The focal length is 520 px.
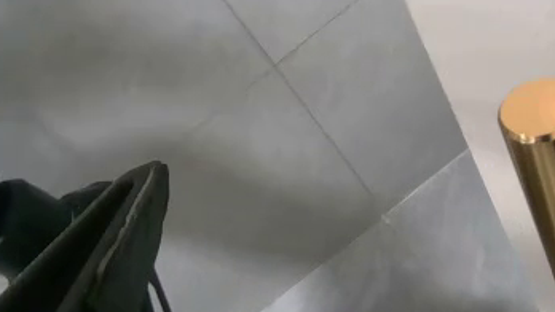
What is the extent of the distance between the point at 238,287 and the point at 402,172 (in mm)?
352

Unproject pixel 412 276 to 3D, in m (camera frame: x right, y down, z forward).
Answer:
(0.224, 0.200, 0.835)

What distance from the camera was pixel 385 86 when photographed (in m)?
0.75

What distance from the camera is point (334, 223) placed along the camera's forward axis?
34.94 inches

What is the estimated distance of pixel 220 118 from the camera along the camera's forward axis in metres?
0.71

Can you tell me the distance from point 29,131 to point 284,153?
32.8 centimetres

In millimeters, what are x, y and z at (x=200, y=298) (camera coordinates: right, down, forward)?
(-133, 250, 912)

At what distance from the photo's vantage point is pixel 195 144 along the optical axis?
0.72m

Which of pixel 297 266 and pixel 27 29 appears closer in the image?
pixel 27 29

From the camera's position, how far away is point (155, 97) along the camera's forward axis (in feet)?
2.19

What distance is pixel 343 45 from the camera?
27.17 inches

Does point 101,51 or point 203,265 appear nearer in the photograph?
point 101,51

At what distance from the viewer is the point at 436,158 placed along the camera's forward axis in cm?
86.1

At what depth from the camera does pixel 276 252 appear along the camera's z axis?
0.90 m

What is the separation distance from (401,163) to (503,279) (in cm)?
24.4

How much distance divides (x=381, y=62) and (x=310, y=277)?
0.43m

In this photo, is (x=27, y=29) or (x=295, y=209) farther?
(x=295, y=209)

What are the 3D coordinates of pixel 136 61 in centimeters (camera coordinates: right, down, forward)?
(-16.2, -11.0, 63.5)

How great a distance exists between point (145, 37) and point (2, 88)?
167 mm

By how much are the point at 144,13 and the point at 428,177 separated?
530 mm

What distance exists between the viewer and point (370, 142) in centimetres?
80.4
